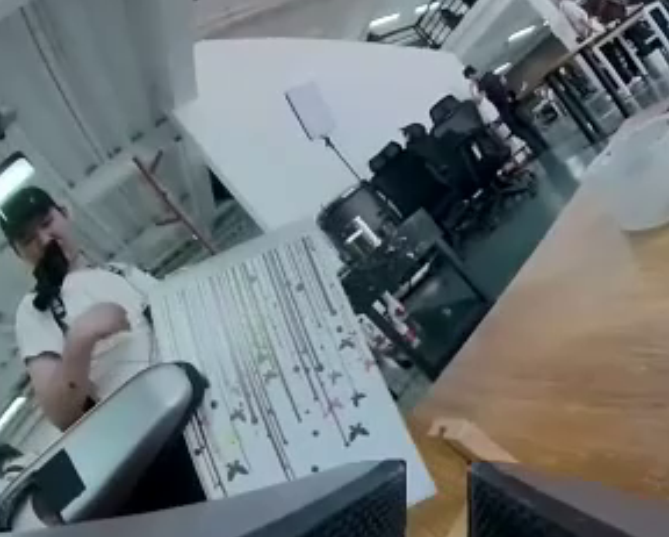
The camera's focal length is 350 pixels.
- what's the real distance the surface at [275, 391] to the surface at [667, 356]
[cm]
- 19.5 centimeters
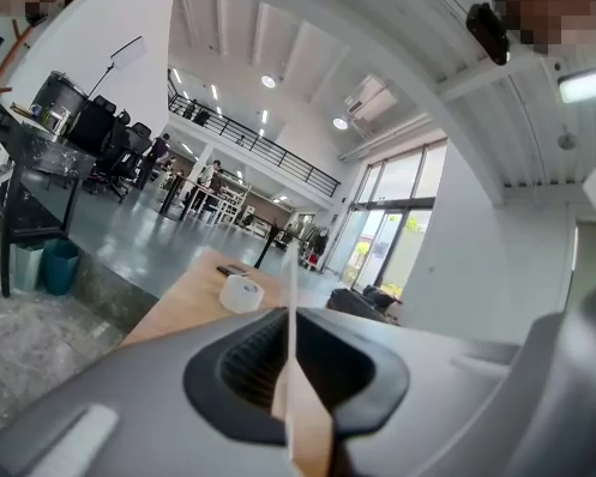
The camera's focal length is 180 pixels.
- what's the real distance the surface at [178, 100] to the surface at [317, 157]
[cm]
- 522.2 centimeters
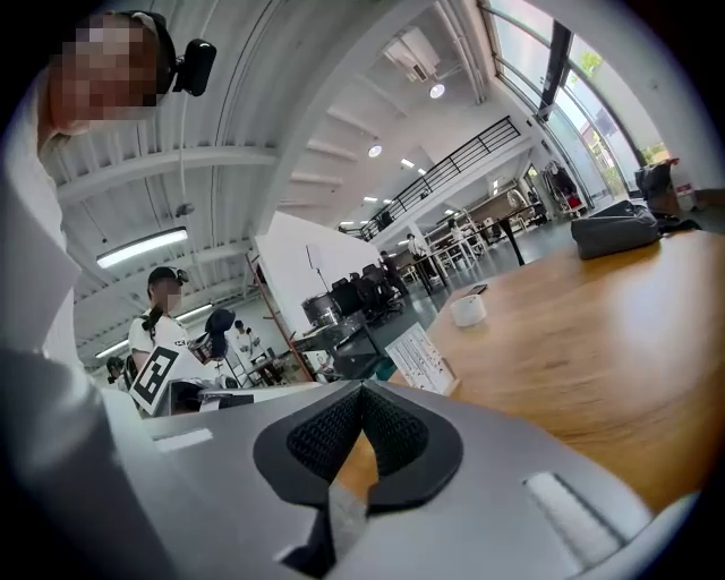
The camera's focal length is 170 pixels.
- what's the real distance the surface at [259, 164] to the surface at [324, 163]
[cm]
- 467.8 centimeters
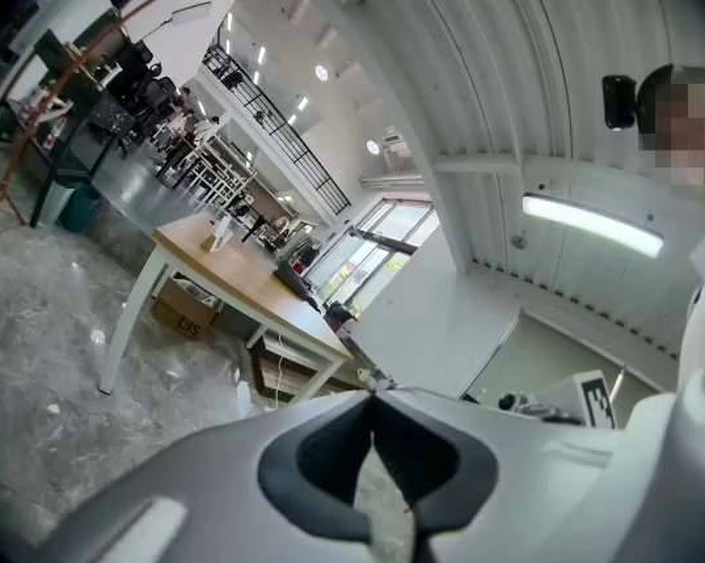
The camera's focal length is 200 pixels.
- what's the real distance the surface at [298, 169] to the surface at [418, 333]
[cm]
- 583.8 centimeters
